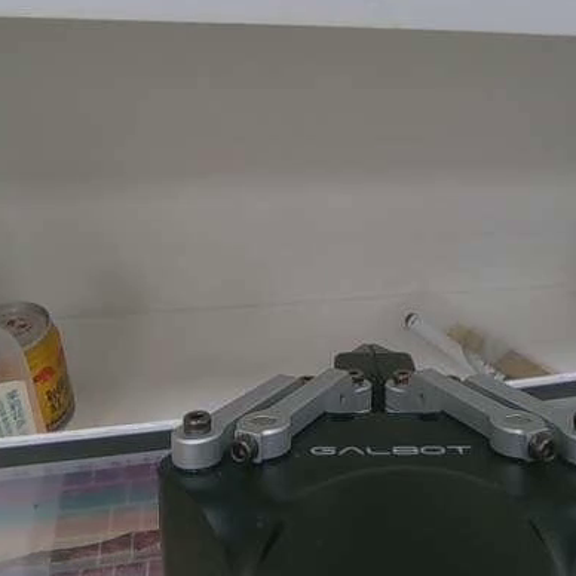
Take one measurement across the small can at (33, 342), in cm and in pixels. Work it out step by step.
True size ~ 9.6 cm
Opposite edges: (13, 303), (70, 414)
Size in the image = sqrt((70 - 13)**2 + (414 - 303)**2) = 125 px
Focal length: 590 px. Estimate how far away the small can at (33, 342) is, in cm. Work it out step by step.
Depth = focal length * true size / size in the image = 590 * 9.6 / 125 = 45.3 cm
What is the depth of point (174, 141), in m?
0.489
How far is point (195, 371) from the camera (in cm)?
51.2
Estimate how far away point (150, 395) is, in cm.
48.5
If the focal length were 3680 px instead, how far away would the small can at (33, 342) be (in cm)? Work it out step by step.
Depth = focal length * true size / size in the image = 3680 * 9.6 / 125 = 282.6 cm
